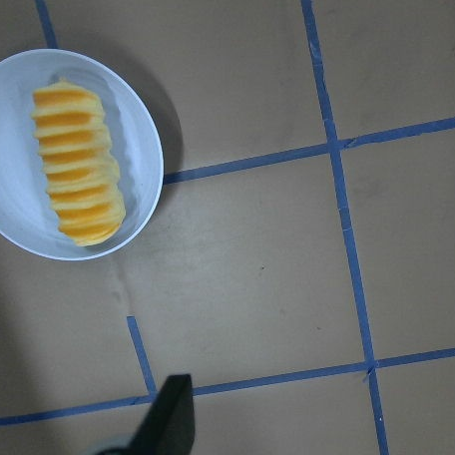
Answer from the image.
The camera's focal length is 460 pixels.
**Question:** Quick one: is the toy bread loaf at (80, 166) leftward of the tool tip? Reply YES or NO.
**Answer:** YES

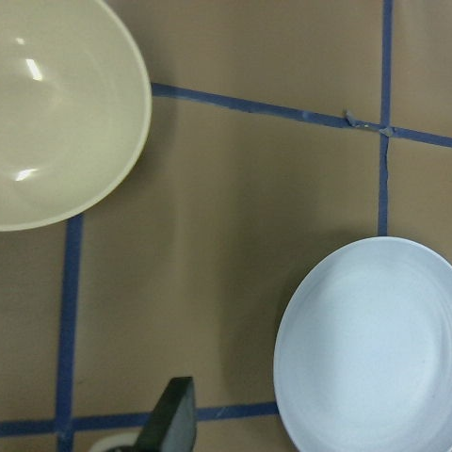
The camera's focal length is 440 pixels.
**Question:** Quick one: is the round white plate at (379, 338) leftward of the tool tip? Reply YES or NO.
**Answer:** NO

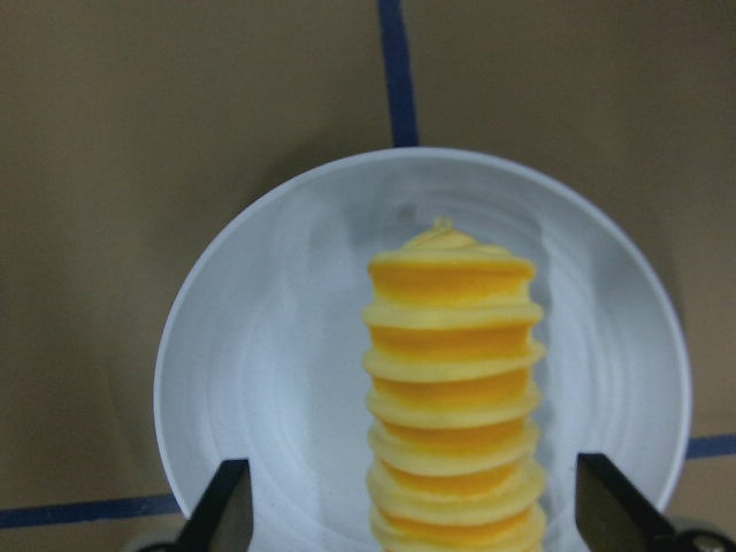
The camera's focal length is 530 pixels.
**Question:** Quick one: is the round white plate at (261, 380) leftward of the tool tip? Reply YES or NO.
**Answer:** YES

